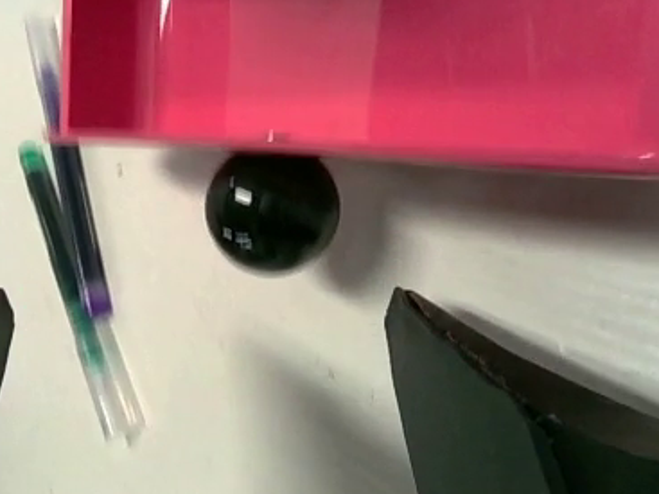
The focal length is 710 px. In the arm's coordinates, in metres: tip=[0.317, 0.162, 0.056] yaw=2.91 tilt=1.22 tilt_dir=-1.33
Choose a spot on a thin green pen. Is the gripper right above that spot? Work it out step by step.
Thin green pen: pixel (110, 385)
Where the gripper would land: (345, 304)
Error right in the picture ≈ -0.118 m
Error up in the picture ≈ -0.031 m
Picture right, in the arm's axes = (cos(yaw), sin(yaw)) = (cos(2.91), sin(2.91)) = (-0.973, 0.230)
Picture up, in the arm's axes = (-sin(yaw), cos(yaw)) = (-0.230, -0.973)
Move = error right × picture right + error up × picture up = -0.118 × (-0.973, 0.230) + (-0.031) × (-0.230, -0.973) = (0.122, 0.003) m
Target = tip + move = (0.317, 0.162) + (0.122, 0.003) = (0.439, 0.165) m
Distance to move = √(0.122² + 0.003²) = 0.122 m
Lined up (within 0.02 m)? 0.122 ≥ 0.02, so no
